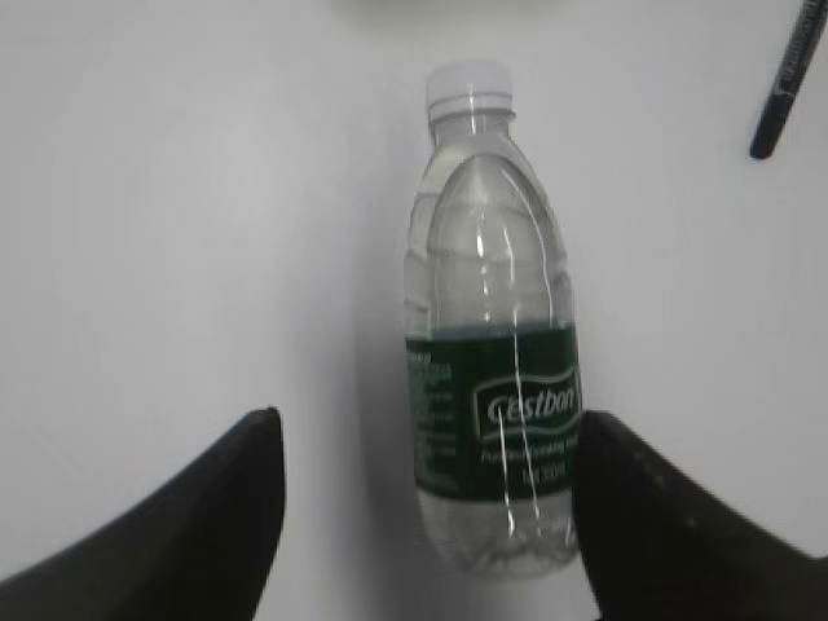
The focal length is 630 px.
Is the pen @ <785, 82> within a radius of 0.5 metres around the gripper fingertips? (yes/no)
yes
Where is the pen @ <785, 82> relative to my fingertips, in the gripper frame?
0.150 metres to the right / 0.057 metres up / 0.178 metres forward
